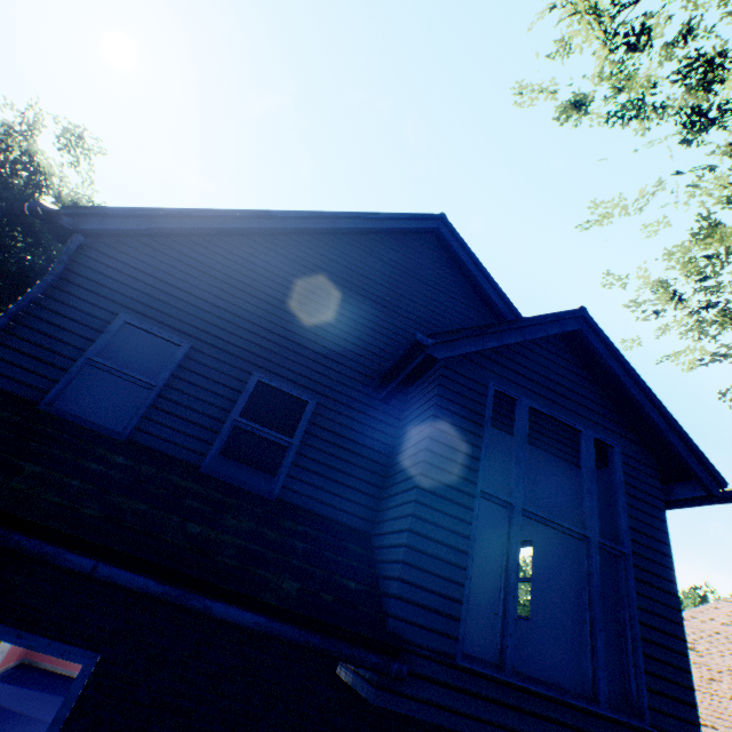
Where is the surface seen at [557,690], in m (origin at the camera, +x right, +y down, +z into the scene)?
(2.08, 3.52, 3.97)

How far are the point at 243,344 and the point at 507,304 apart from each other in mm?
5364

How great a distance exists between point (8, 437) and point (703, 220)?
15255mm

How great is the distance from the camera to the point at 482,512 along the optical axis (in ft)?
34.2

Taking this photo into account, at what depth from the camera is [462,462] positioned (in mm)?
4781

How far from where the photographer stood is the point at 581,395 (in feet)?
20.3

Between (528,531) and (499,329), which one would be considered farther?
(528,531)

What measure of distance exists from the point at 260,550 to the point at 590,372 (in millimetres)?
6010

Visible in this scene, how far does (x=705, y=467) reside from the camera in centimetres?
560

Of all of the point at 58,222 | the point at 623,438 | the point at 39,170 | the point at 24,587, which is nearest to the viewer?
the point at 24,587

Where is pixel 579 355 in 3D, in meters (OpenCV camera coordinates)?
(3.80, -0.19, 6.53)

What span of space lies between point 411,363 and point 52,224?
5.40 metres

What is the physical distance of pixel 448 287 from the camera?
7992mm

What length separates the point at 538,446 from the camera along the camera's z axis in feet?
22.5

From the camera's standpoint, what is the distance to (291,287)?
6496mm

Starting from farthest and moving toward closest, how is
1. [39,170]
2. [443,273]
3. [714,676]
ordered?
[39,170] → [714,676] → [443,273]

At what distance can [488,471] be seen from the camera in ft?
36.0

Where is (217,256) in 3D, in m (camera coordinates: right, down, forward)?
(-2.53, -1.86, 6.25)

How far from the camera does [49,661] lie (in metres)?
10.2

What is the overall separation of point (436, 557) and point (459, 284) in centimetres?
582

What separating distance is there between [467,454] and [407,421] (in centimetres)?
117

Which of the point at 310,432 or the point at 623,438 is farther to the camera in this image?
the point at 623,438

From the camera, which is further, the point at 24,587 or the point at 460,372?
the point at 460,372
